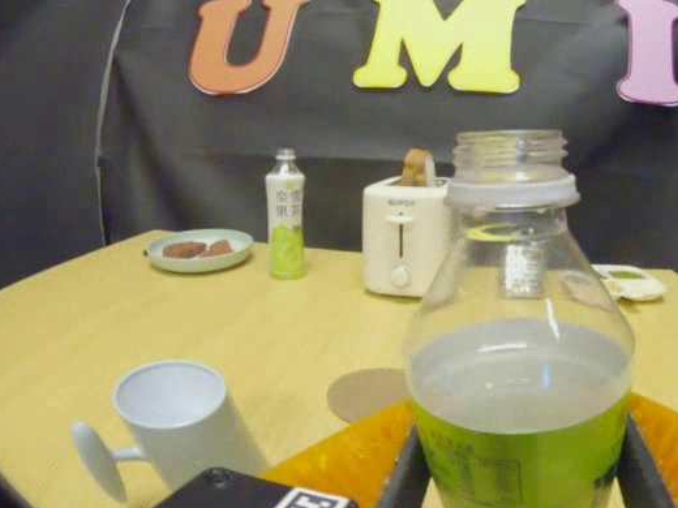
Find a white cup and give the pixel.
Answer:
(174,421)

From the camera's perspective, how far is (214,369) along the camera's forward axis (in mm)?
375

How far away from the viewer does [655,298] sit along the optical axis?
0.49 m

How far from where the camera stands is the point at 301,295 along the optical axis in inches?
23.45

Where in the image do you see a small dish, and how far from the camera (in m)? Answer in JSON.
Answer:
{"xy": [631, 282], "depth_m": 0.515}

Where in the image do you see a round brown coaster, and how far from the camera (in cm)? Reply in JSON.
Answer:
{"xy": [365, 392], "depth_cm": 33.9}

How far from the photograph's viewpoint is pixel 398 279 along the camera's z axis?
0.56m

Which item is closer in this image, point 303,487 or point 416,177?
point 303,487

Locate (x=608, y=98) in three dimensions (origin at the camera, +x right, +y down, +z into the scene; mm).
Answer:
(503, -362, 648)

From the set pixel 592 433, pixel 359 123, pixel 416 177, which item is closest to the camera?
pixel 592 433

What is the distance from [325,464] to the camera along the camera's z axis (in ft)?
0.34

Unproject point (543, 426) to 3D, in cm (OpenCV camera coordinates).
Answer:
(4.2, 4.7, 8.1)

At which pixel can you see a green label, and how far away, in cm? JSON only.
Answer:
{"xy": [284, 215], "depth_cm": 63.8}

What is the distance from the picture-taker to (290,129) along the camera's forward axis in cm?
87.3

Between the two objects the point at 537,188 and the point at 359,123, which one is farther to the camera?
the point at 359,123

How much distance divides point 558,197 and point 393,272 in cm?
48.1

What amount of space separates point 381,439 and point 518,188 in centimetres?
9.2

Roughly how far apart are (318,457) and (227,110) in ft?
3.11

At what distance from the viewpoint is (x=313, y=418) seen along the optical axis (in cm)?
30.2

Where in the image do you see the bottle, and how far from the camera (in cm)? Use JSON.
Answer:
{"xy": [519, 362], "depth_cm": 8.7}

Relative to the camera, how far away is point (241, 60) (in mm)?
884

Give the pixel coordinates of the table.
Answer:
(73, 336)

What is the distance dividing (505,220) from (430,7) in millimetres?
881
